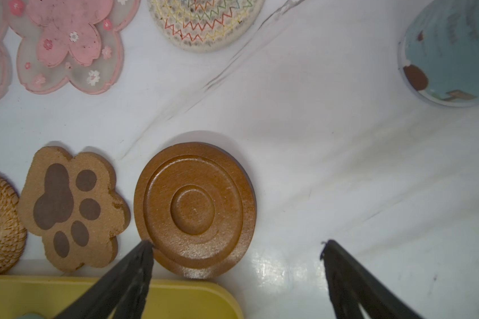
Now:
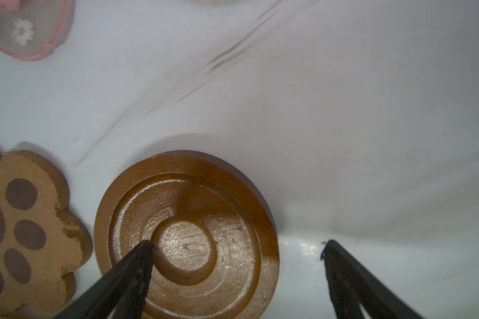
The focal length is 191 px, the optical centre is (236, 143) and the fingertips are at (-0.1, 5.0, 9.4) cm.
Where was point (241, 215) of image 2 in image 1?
[229, 180]
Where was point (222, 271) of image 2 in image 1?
[218, 222]
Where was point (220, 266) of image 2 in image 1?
[216, 219]
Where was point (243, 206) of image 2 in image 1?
[229, 173]
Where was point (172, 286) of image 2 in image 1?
[185, 236]
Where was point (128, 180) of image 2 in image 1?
[156, 162]
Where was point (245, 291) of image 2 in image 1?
[233, 235]
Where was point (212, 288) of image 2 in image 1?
[212, 235]
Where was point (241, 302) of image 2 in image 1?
[231, 243]
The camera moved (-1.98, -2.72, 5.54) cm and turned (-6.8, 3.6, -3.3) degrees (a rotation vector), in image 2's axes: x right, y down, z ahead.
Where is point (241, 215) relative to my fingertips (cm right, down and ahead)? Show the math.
Match in image 1: (229, 180)
Lens distortion: small
Corrected for the turn = (229, 180) rotated by (6.8, -3.6, 3.3) degrees = (216, 156)
Disparity in y = 156 − 215 = -59 px
Pixels from centre = 156 − 143 = 13 px
Depth = (focal length × move down − pixels from centre × move ahead) / disparity = (191 × (-2.72) − 13 × 5.54) / (-59) = (-519.52 − 72.02) / (-59) = -591.54 / (-59) = 10.0 cm
Right of the camera ≈ 0.3 cm
Down from the camera ≈ 3.6 cm
Offset = (right, down, depth) − fingertips = (0.3, 3.6, 10.0) − (-0.1, 5.0, 9.4) = (0.4, -1.4, 0.6) cm
Is that point where the fingertips would close? maybe
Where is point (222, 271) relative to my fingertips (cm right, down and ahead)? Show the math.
Match in image 1: (218, 222)
Lens distortion: small
Corrected for the turn = (218, 222) rotated by (6.8, -3.6, 3.3) degrees = (203, 196)
Disparity in y = 196 − 271 = -75 px
Pixels from centre = 196 − 143 = 53 px
Depth = (focal length × move down − pixels from centre × move ahead) / disparity = (191 × (-2.72) − 53 × 5.54) / (-75) = (-519.52 − 293.62) / (-75) = -813.14 / (-75) = 10.8 cm
Right of the camera ≈ -0.8 cm
Down from the camera ≈ 6.8 cm
Offset = (right, down, depth) − fingertips = (-0.8, 6.8, 10.8) − (-0.1, 5.0, 9.4) = (-0.7, 1.8, 1.4) cm
Is that point where the fingertips would close? no
